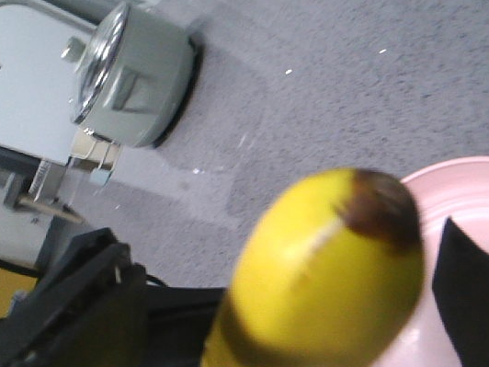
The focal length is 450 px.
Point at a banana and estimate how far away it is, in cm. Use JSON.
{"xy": [324, 290], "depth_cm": 9.2}
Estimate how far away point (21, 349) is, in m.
0.07
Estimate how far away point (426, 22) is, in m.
0.37
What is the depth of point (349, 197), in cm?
9.3
